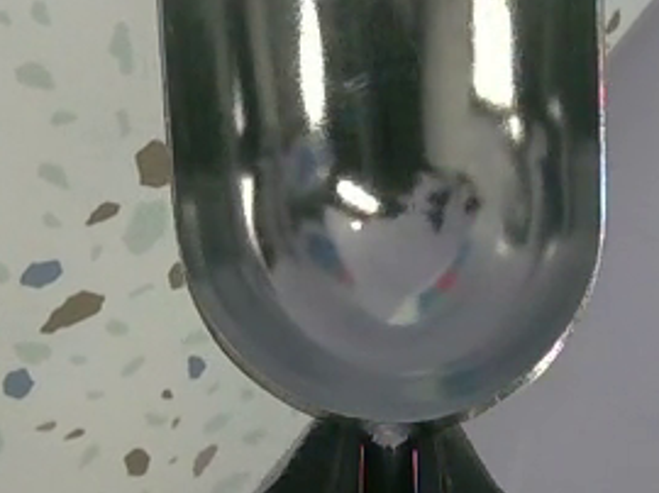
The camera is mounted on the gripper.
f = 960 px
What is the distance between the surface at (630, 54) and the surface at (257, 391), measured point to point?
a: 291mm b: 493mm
a
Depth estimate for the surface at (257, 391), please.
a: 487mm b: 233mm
a
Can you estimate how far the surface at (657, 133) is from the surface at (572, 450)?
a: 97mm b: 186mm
b
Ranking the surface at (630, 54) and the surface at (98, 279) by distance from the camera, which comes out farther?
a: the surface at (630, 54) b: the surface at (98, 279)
a
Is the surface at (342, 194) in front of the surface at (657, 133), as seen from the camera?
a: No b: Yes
b
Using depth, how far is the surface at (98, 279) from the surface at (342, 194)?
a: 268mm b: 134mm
a
